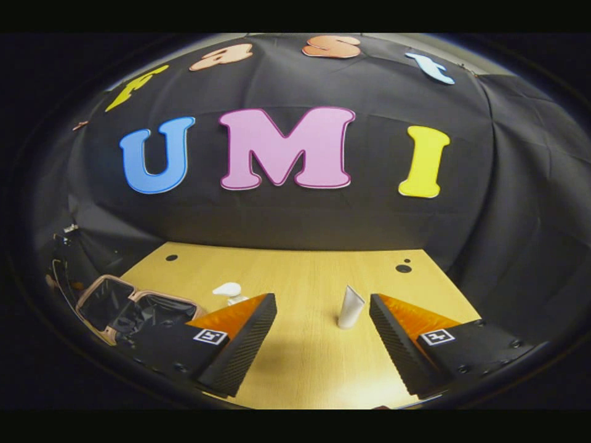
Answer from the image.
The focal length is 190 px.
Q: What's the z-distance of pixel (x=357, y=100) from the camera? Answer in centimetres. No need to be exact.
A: 38 cm.
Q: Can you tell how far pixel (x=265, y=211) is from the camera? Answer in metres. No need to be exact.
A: 0.56 m.
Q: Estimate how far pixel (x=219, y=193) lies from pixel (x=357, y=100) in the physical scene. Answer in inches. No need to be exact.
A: 20 in.
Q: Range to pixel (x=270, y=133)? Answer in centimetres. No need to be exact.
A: 45 cm.
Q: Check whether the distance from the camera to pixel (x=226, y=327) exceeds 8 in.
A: No.
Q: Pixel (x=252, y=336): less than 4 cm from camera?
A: No.
